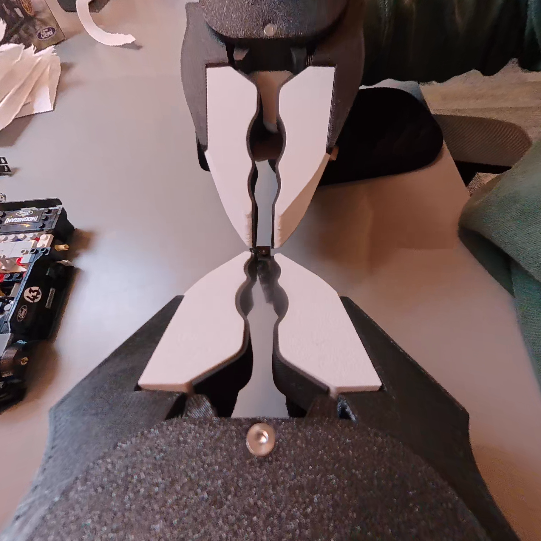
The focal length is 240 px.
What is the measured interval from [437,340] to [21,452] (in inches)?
11.52

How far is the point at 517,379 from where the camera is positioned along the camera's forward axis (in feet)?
0.540

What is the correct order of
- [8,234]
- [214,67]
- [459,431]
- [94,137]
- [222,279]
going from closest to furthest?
[459,431]
[222,279]
[214,67]
[8,234]
[94,137]

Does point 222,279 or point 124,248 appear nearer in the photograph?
point 222,279

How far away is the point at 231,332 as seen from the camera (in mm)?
78

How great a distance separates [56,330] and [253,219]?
0.188 meters

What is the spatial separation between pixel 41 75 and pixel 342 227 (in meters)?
0.475

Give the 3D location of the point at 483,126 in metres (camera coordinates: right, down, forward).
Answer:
(0.299, -0.203, 0.349)

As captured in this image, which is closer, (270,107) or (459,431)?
(459,431)

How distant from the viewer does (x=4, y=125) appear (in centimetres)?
29.0

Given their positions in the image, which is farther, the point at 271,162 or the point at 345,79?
the point at 271,162

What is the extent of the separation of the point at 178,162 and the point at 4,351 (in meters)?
0.224

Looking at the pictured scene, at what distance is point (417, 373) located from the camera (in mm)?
67

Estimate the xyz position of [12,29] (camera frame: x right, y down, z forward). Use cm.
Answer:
(-40.0, -37.4, 36.8)

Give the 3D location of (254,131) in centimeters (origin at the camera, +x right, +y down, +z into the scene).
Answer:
(-0.9, -7.7, 13.3)

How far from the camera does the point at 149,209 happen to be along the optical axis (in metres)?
0.243

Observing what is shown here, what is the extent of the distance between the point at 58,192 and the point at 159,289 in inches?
7.03

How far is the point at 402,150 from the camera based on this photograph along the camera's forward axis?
0.243 m

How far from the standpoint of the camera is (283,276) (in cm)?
10.5

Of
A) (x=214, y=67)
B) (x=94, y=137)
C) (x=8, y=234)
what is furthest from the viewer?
(x=94, y=137)

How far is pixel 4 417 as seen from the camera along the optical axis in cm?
16.0

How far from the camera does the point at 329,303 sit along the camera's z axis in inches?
3.61

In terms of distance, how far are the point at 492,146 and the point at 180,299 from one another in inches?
17.67
